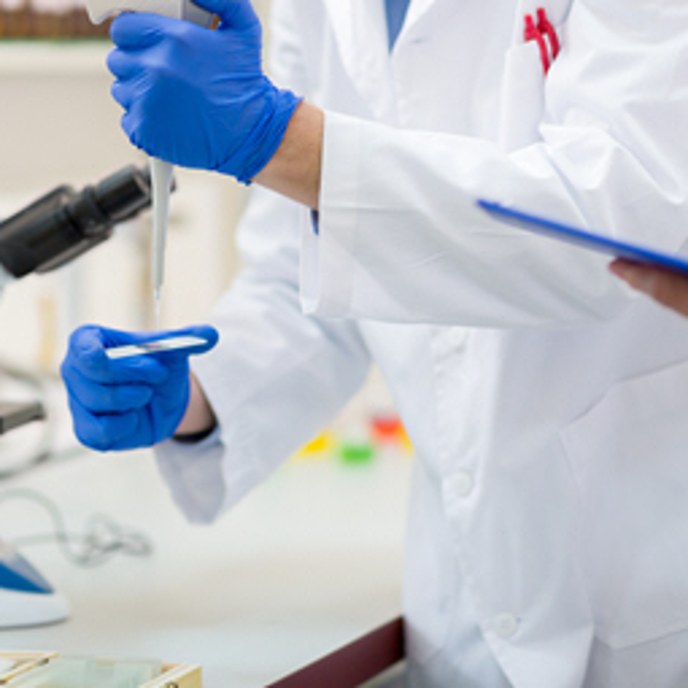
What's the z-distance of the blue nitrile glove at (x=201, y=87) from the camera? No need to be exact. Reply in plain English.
The distance from the camera to the blue nitrile glove at (x=201, y=87) is 62 in.
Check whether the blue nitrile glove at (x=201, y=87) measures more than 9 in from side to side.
No
